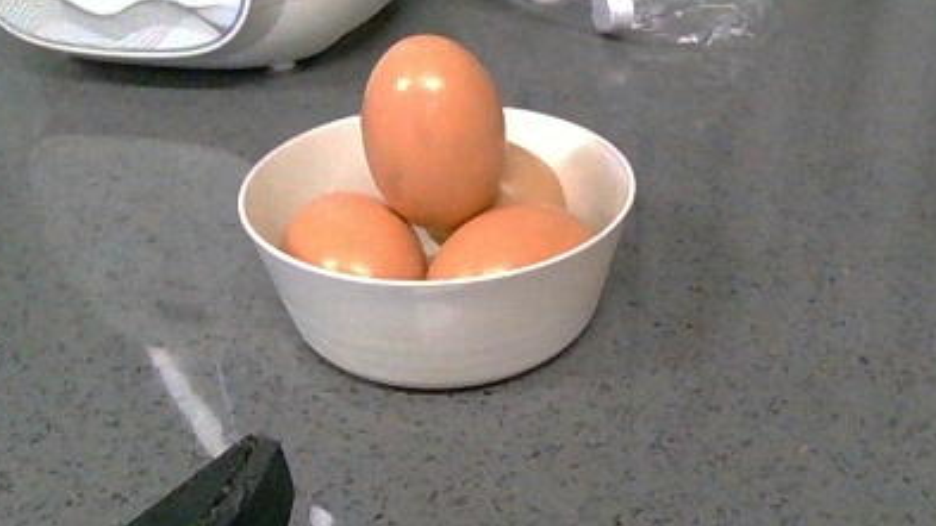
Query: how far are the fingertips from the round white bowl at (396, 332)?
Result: The gap is 6.5 in.
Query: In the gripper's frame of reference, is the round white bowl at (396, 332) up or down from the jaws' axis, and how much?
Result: The up/down move of the end effector in its own frame that lines it up with the round white bowl at (396, 332) is 3.0 in down.
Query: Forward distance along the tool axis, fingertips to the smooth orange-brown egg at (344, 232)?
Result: Roughly 6.4 in ahead of the tips.
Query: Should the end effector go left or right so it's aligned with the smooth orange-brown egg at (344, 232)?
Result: I'm going with left.
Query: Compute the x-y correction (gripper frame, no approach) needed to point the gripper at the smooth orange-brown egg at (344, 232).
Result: Move 3.0 in to the left and 2.4 in down.
